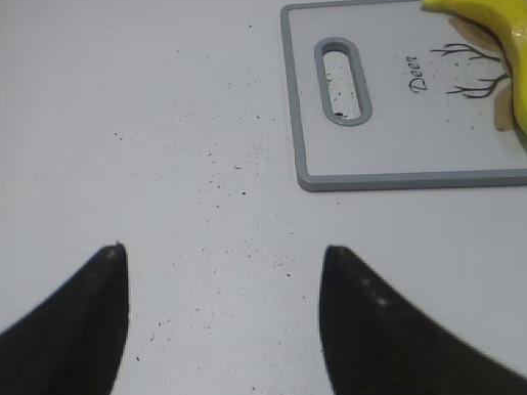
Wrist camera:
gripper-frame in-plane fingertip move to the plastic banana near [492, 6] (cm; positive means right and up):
[24, 3]
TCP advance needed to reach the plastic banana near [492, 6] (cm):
36
